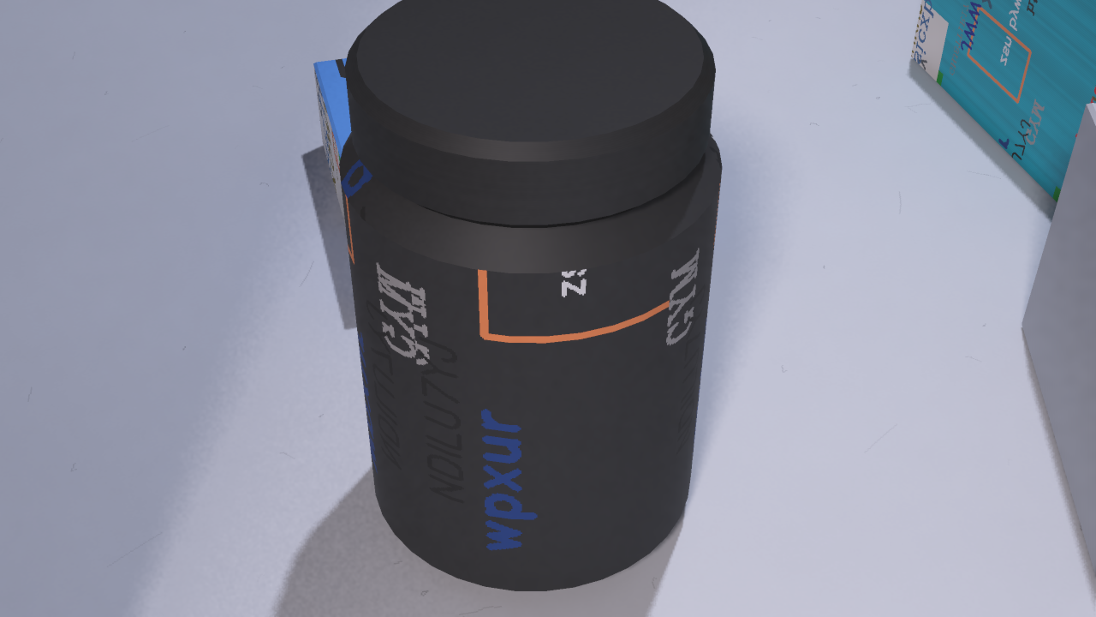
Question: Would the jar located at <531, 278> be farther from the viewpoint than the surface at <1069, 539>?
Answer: nope

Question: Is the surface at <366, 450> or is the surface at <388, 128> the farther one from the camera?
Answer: Looking at the surface at <366, 450> and the surface at <388, 128>, the one further back is the surface at <366, 450>.

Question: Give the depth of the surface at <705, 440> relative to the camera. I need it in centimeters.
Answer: In this image, the depth of the surface at <705, 440> is roughly 28.6 cm.

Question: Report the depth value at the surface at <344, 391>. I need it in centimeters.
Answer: From the lens, the surface at <344, 391> is about 29.8 cm away.

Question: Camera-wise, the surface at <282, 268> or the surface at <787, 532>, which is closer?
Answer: In the comparison between the surface at <282, 268> and the surface at <787, 532>, the closer to the camera is the surface at <787, 532>.

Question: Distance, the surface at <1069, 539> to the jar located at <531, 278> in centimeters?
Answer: The surface at <1069, 539> and the jar located at <531, 278> sit about 13.2 cm from each other.

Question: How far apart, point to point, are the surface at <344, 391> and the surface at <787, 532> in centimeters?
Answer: The 3D distance between the surface at <344, 391> and the surface at <787, 532> comes to 10.0 cm.

